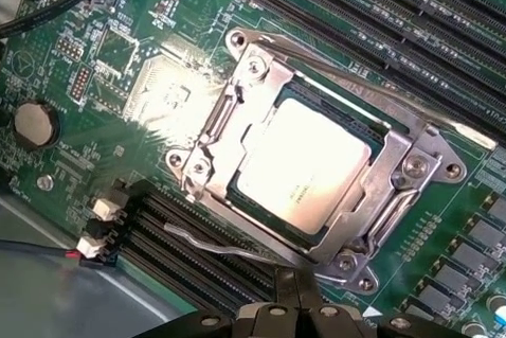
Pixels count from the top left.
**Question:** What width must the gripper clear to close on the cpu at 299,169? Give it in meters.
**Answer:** Something like 0.04 meters.

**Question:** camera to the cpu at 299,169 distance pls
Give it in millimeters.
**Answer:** About 158 millimeters.

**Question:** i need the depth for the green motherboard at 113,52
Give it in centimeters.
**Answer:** 18 centimeters, roughly.

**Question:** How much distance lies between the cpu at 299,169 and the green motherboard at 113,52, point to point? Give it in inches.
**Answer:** That's roughly 4 inches.

